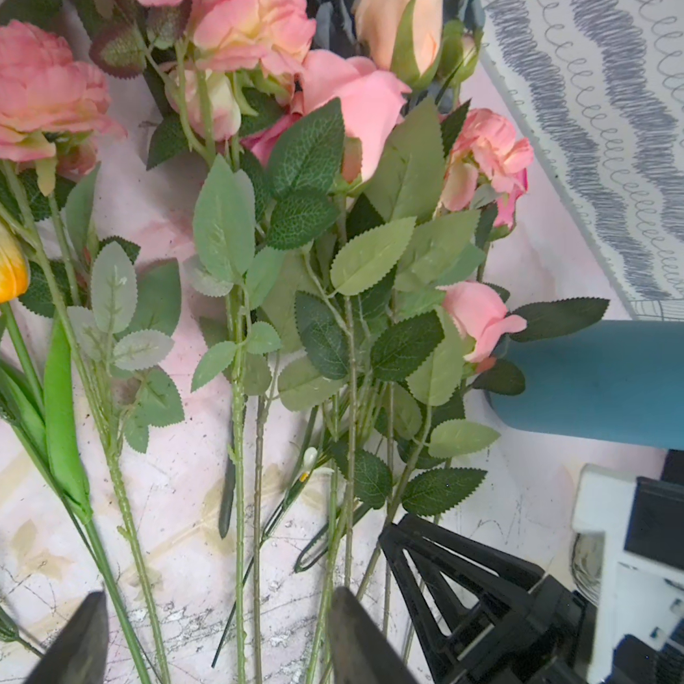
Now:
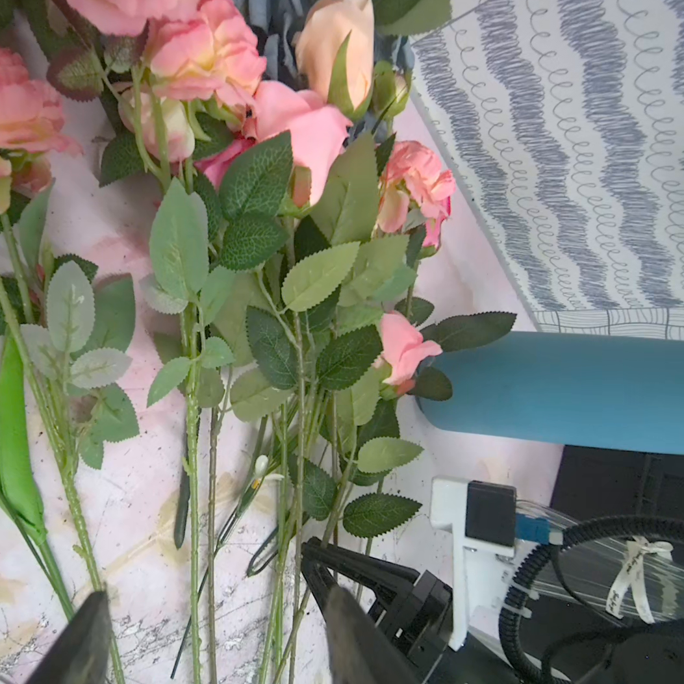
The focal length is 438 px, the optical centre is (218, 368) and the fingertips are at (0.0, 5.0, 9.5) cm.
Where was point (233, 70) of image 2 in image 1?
[279, 36]
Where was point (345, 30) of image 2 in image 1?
out of view
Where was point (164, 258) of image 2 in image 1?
[208, 239]
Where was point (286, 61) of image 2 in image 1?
[345, 27]
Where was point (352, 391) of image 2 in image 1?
[416, 377]
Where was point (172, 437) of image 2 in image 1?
[217, 424]
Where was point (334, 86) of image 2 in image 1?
[399, 50]
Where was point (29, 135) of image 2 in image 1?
[73, 116]
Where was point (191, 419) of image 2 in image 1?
[237, 407]
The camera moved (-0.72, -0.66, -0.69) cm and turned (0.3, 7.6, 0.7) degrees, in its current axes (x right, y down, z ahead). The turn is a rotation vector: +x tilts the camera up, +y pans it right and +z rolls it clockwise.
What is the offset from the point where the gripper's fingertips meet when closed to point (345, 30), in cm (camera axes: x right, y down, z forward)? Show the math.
Same point in image 1: out of view, so can't triangulate
Estimated depth: about 22.9 cm
Right of the camera: about 6.7 cm
Down from the camera: about -16.6 cm
From the fingertips = (right, down, depth) - fingertips = (6.7, -16.6, 22.9) - (0.0, 5.0, 9.5) = (6.7, -21.6, 13.4) cm
If I closed now, would that point be between the fingertips? no
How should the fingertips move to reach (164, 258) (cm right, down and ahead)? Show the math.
Same point in image 1: (208, 239)
Lens distortion: small
Without the rotation = (208, 239) rotated by (-0.3, -7.6, -0.7) degrees = (148, 240)
Disparity in y = 240 - 258 = -18 px
Pixels from centre = 240 - 368 = -128 px
Depth = (focal length * move down - pixels from centre * move ahead) / disparity = (438 * (-0.66) - (-128) * (-0.69)) / (-18) = (-289.08 - 88.32) / (-18) = -377.4 / (-18) = 21.0 cm
Right of the camera: about -2.6 cm
Down from the camera: about -4.9 cm
From the fingertips = (right, down, depth) - fingertips = (-2.6, -4.9, 21.0) - (0.0, 5.0, 9.5) = (-2.6, -9.9, 11.5) cm
If I closed now, would that point be between the fingertips? no
